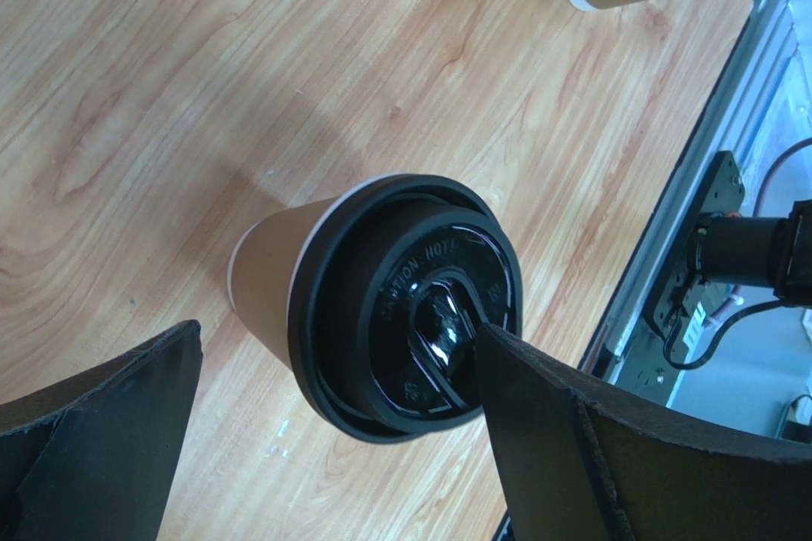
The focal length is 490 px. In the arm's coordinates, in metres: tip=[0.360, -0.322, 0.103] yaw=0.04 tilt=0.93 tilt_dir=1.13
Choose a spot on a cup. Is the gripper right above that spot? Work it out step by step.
Cup: pixel (374, 273)
Where the gripper would land: (337, 337)
Gap right in the image ≈ 0.002 m
Gap up in the image ≈ 0.021 m
Image right, in the arm's axes = (cos(yaw), sin(yaw)) = (cos(0.04), sin(0.04)) = (0.999, 0.040)
Image up, in the arm's axes = (-sin(yaw), cos(yaw)) = (-0.040, 0.999)
Move = gap right × image right + gap up × image up = 0.002 × (0.999, 0.040) + 0.021 × (-0.040, 0.999) = (0.001, 0.021) m
Target = tip + move = (0.360, -0.322) + (0.001, 0.021) = (0.361, -0.301) m
Length of the move = √(0.001² + 0.021²) = 0.021 m
Lined up (within 0.02 m)? 0.021 ≥ 0.02, so no
